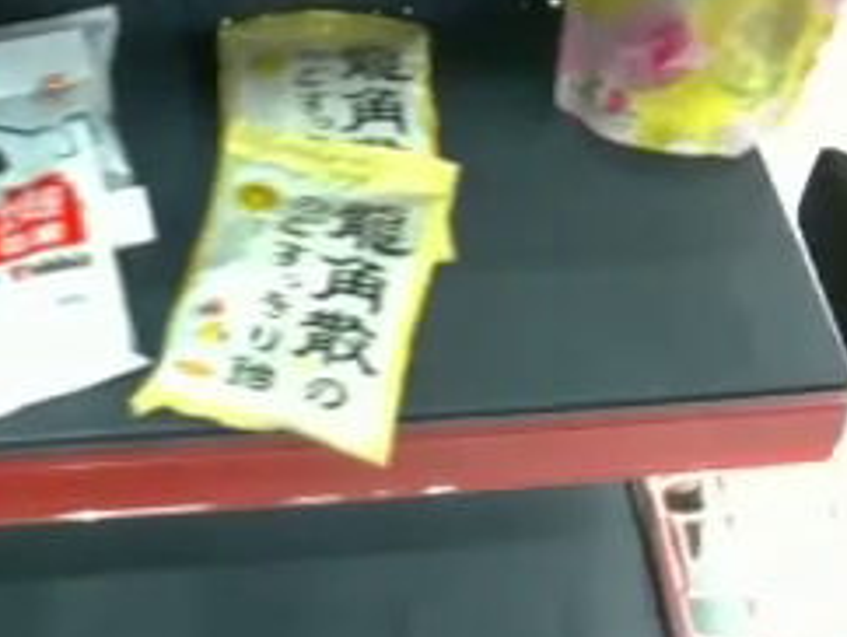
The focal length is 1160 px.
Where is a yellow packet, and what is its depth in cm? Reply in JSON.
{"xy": [330, 208], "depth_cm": 65.3}
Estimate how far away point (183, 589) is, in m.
0.95
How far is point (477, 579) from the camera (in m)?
0.95
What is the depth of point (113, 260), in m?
0.65
